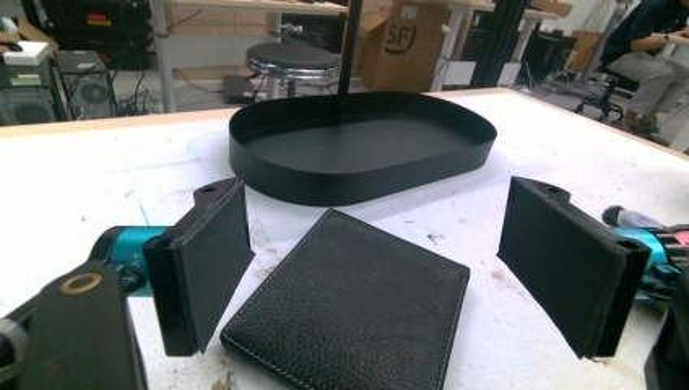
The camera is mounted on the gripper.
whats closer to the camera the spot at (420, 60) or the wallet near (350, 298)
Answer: The wallet near (350, 298)
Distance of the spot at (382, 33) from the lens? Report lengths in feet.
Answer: About 7.8 feet
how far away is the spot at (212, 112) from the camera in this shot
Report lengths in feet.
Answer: About 1.3 feet
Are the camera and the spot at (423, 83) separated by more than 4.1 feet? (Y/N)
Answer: Y
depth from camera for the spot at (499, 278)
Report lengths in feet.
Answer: About 0.8 feet
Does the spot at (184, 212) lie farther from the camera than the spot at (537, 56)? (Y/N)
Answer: N
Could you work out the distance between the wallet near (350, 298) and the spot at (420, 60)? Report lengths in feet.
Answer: About 8.7 feet
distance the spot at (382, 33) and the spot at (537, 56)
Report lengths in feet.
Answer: About 6.9 feet
